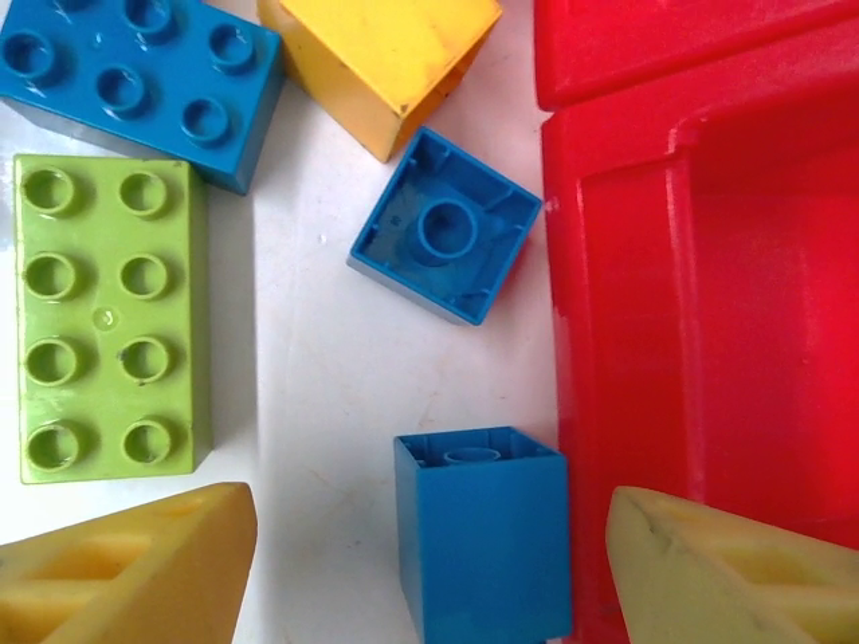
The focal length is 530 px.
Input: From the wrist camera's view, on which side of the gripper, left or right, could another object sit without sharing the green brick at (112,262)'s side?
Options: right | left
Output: right
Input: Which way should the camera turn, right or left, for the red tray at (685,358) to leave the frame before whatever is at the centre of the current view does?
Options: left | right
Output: left
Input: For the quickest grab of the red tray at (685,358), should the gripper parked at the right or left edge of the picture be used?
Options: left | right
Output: right
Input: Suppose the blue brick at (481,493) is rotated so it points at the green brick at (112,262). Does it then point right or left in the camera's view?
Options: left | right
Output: left
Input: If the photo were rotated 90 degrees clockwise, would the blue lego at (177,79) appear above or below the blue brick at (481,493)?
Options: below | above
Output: above
